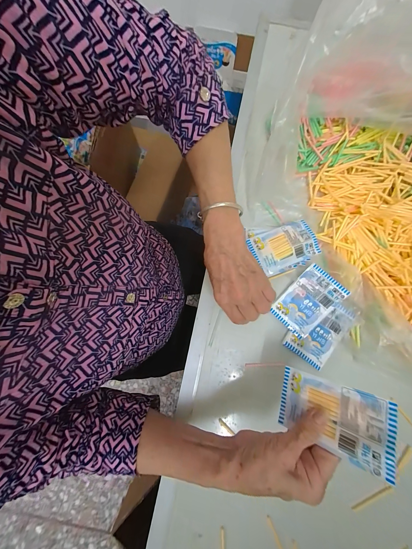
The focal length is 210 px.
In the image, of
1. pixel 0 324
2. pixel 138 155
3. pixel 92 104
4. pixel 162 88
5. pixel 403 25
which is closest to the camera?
pixel 0 324

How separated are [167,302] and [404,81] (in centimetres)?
48.7

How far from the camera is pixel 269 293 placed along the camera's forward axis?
27.4 cm

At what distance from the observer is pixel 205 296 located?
338 millimetres

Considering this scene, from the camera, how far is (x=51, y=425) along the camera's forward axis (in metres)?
0.223

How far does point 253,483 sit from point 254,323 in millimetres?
188

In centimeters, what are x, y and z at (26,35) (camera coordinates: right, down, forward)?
(-10.9, -14.5, 12.6)

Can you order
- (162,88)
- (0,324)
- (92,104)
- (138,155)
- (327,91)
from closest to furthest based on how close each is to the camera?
1. (0,324)
2. (92,104)
3. (162,88)
4. (327,91)
5. (138,155)

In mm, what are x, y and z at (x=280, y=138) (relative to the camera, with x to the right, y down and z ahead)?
(101, -185, 283)

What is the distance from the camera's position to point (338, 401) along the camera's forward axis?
0.707 feet

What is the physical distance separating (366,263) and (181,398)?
357mm

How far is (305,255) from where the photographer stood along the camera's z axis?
0.335m

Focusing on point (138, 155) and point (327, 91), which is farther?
point (138, 155)

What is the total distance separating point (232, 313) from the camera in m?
0.271

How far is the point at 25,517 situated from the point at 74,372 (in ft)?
3.915

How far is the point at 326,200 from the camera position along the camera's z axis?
0.367 meters

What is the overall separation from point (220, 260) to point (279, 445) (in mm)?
202

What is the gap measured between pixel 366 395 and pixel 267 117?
18.36 inches

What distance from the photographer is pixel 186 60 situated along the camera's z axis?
0.213m

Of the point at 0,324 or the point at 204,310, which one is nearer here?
the point at 0,324

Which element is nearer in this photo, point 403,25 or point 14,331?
point 14,331

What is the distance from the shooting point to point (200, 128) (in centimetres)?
23.3

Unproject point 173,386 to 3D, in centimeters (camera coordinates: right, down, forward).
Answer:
(-14.1, 48.3, 89.7)
